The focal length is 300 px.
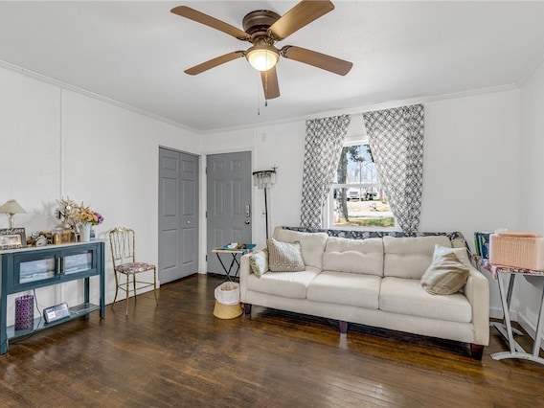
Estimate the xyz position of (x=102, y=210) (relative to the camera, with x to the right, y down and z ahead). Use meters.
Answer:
(-2.10, 0.08, 3.61)

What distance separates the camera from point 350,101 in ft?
12.3

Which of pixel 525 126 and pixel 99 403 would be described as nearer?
pixel 99 403

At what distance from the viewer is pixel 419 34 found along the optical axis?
7.44 ft

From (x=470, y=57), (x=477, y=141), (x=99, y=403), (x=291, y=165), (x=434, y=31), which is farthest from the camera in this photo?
(x=291, y=165)

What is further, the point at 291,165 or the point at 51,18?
the point at 291,165

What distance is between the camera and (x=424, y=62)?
2.74 meters

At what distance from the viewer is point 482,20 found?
2113 millimetres

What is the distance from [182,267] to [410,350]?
11.6 ft

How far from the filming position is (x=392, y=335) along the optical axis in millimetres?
2850

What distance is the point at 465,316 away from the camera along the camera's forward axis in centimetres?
243

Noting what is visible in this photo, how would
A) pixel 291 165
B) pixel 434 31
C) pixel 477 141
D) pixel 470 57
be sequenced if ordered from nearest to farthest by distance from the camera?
pixel 434 31 < pixel 470 57 < pixel 477 141 < pixel 291 165

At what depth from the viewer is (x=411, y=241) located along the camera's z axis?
3282 millimetres

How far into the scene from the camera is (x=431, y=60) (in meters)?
2.71

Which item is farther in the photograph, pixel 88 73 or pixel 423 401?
pixel 88 73

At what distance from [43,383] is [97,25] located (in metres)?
2.60

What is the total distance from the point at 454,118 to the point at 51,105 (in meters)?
4.53

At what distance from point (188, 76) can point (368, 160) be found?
99.0 inches

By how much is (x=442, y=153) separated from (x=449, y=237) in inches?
39.9

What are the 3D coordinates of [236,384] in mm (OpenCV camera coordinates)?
(-253, 1264, 2063)

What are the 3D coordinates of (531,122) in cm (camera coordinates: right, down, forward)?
(257, -81, 297)

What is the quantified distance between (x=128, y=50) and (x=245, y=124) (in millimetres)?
2438

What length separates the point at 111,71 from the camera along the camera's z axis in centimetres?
287
